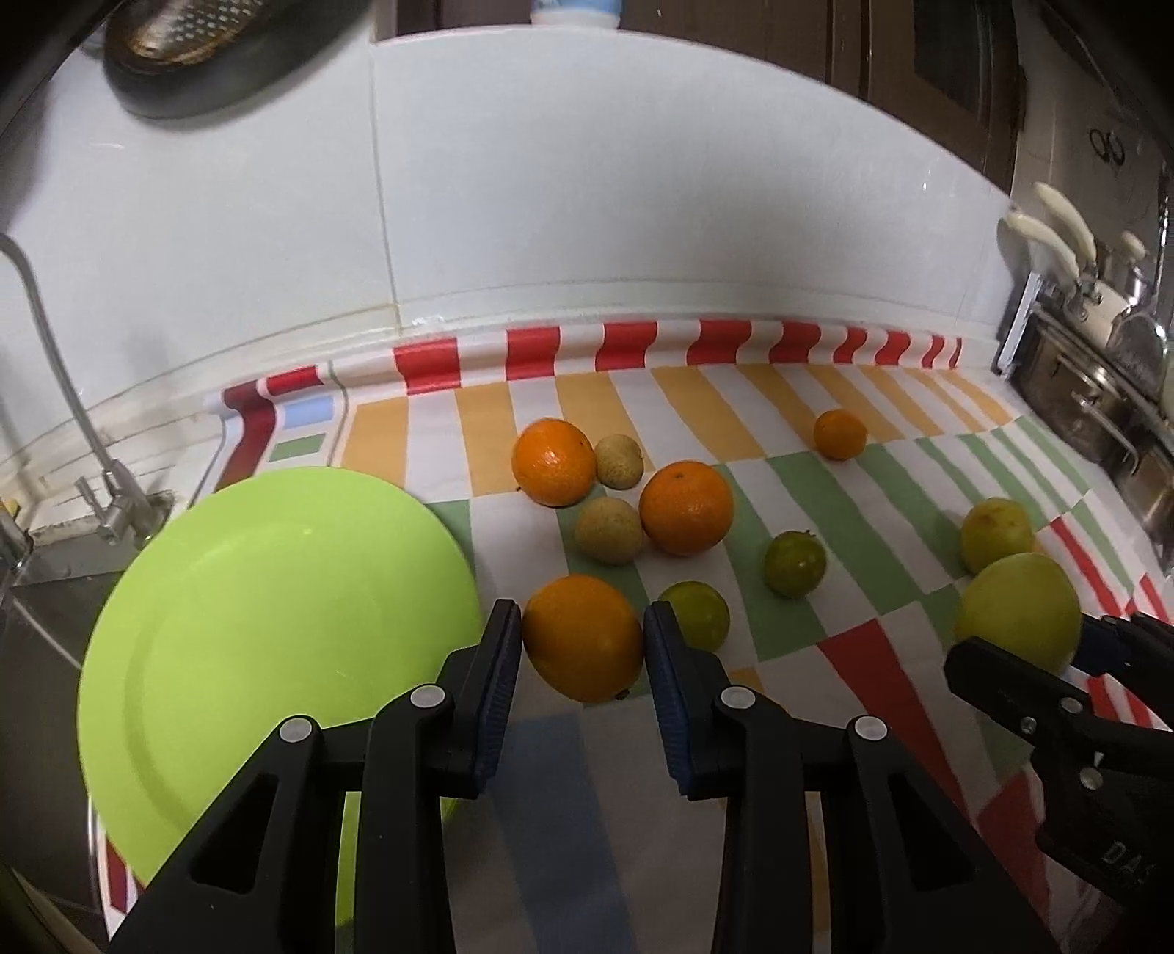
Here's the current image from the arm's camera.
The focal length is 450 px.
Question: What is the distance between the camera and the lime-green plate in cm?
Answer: 17.2 cm

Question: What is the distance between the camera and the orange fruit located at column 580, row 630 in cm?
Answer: 11.6 cm

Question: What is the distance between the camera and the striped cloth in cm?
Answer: 11.1 cm

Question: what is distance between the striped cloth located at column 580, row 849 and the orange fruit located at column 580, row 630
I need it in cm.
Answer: 7.7 cm

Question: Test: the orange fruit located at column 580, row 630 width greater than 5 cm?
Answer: No

